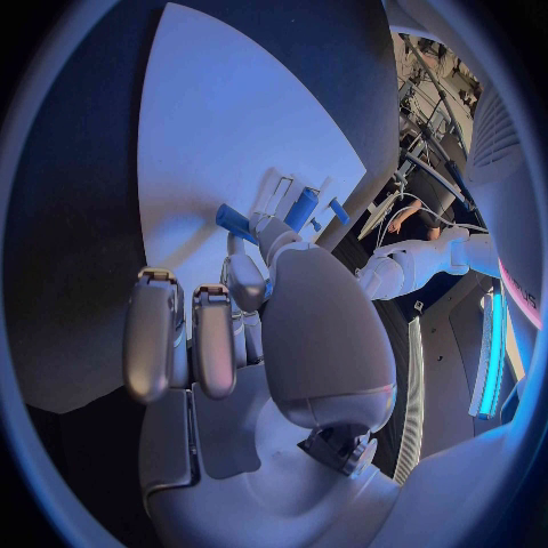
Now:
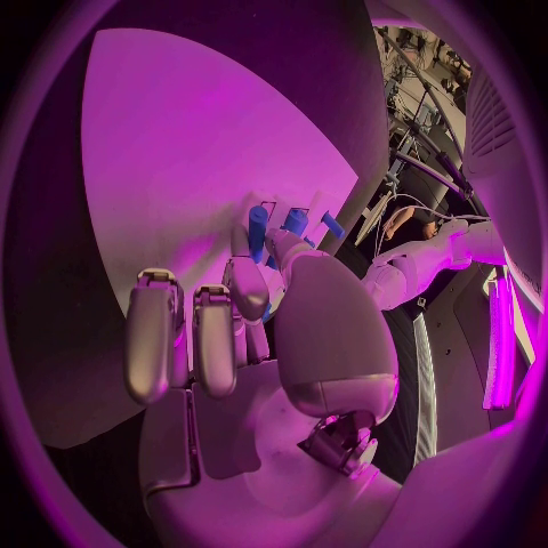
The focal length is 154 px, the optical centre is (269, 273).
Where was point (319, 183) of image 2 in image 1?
[329, 170]
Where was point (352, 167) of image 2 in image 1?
[361, 160]
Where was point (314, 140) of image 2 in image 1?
[329, 131]
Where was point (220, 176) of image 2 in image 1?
[249, 150]
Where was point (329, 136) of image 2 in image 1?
[343, 129]
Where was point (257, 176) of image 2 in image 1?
[278, 155]
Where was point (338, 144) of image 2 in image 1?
[350, 137]
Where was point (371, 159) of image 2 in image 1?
[380, 155]
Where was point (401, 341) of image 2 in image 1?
[395, 341]
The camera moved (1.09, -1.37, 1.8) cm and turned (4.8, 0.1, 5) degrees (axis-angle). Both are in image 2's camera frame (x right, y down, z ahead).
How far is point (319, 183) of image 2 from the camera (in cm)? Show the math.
Same point in image 1: (329, 170)
Lens distortion: too large to triangulate
Estimated depth: about 18.6 cm
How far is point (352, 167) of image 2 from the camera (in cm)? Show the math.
Same point in image 1: (361, 160)
Lens distortion: too large to triangulate
Estimated depth: about 23.1 cm
